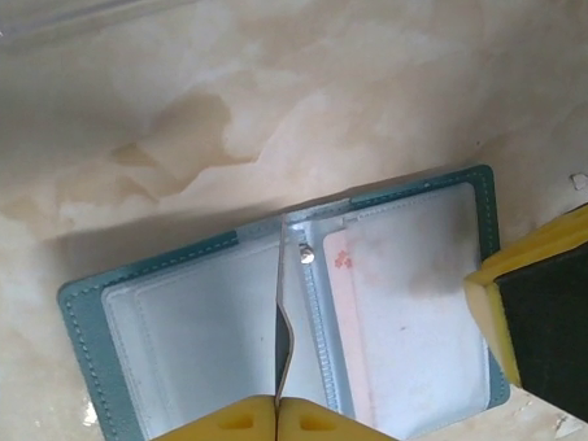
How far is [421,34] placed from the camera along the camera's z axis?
179mm

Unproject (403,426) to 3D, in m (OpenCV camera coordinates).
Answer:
(0.042, 0.080, 0.197)

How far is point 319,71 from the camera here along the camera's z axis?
0.560 feet

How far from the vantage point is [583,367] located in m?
0.137

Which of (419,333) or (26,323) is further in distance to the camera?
(419,333)

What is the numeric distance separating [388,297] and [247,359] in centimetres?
5.5

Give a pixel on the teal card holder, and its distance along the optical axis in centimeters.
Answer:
(191,336), 17.3 centimeters

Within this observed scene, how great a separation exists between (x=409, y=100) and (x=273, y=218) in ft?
0.208

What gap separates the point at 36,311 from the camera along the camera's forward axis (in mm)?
159

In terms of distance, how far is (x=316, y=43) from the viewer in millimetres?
168

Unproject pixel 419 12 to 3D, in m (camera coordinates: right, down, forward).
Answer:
(0.043, -0.071, 0.177)

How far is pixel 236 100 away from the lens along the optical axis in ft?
0.540

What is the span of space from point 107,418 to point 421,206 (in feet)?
0.430

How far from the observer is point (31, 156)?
0.150 meters

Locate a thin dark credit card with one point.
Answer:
(283, 333)

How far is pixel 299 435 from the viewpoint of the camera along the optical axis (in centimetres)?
7.4

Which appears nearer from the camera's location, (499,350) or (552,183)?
(499,350)

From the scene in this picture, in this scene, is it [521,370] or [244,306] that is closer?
[521,370]

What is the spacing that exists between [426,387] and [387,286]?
0.047 m
